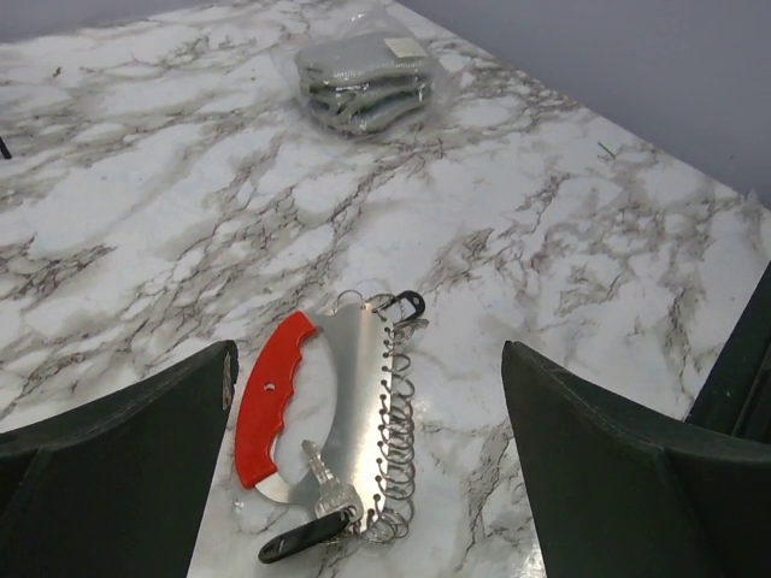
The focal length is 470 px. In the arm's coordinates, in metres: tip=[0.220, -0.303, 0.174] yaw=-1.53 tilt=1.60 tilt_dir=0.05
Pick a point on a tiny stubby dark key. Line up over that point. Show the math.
Tiny stubby dark key: at (319, 530)
Where the gripper would land: (331, 504)
Error right in the image ≈ -0.006 m
Error up in the image ≈ -0.018 m
Image right, in the arm's axes = (cos(yaw), sin(yaw)) = (cos(-1.53), sin(-1.53)) = (0.041, -0.999)
Image up, in the arm's axes = (-sin(yaw), cos(yaw)) = (0.999, 0.041)
Move = error right × image right + error up × image up = -0.006 × (0.041, -0.999) + (-0.018) × (0.999, 0.041) = (-0.018, 0.005) m
Target = tip + move = (0.220, -0.303) + (-0.018, 0.005) = (0.202, -0.298) m
Distance to move = √((-0.018)² + 0.005²) = 0.019 m
Lined up to begin with (within 0.02 m)? 0.019 < 0.02, so yes
